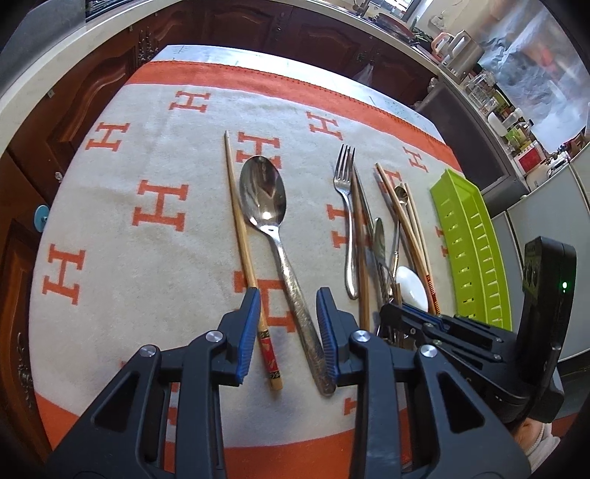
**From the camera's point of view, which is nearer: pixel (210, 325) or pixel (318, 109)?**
Pixel (210, 325)

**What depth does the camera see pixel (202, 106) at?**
~22.1 cm

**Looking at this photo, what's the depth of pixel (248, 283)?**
~15.9 cm

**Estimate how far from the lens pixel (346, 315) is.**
~9.2 cm

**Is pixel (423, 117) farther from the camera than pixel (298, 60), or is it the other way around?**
Pixel (298, 60)

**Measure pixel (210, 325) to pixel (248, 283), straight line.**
~4.1 cm

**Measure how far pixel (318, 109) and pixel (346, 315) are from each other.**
~28.2 cm

